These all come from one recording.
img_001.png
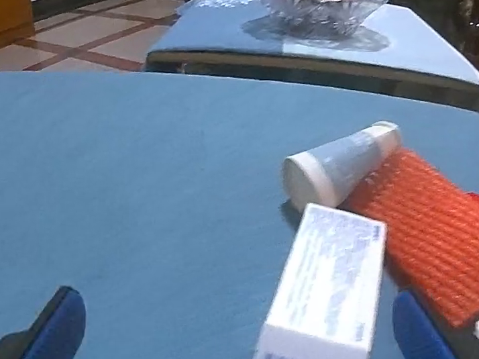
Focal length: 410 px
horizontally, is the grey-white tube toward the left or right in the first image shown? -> right
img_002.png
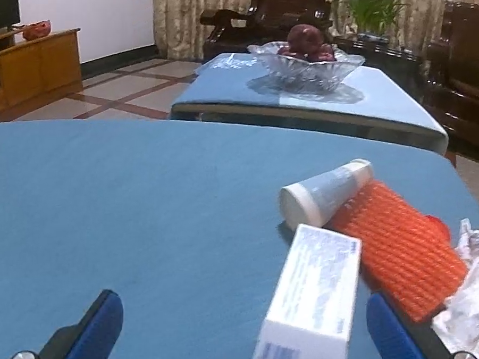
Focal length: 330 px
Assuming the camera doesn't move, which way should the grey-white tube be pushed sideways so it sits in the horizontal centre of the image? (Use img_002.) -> left
